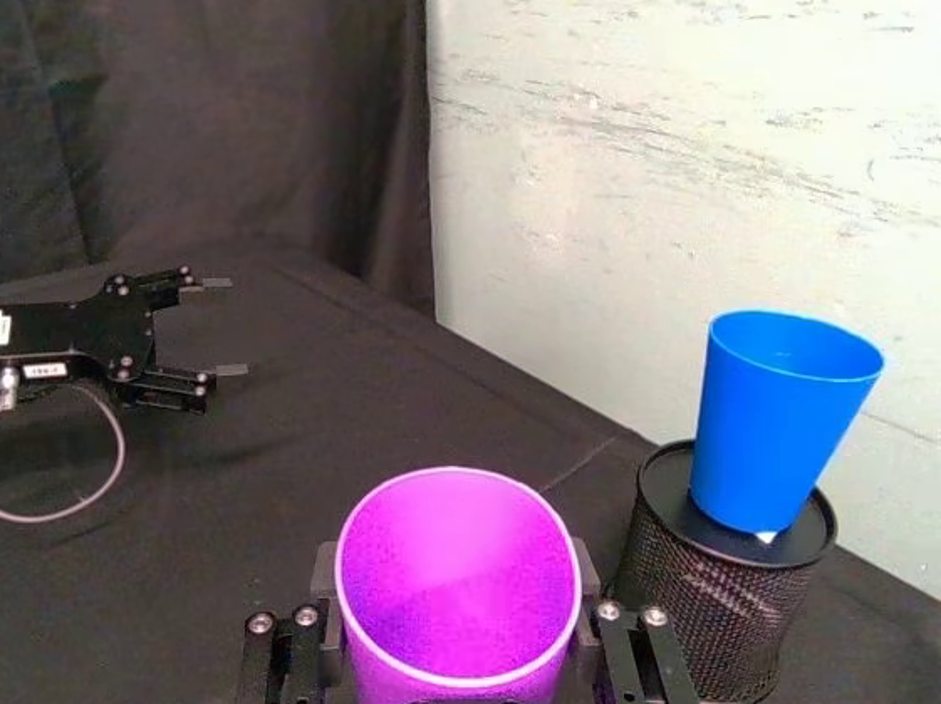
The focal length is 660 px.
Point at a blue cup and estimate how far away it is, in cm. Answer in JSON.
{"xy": [790, 377], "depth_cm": 23.8}
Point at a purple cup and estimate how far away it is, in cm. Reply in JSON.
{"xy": [455, 565], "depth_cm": 17.0}
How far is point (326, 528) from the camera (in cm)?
41.3
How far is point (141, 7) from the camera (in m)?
0.750
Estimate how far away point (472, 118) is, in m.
0.943
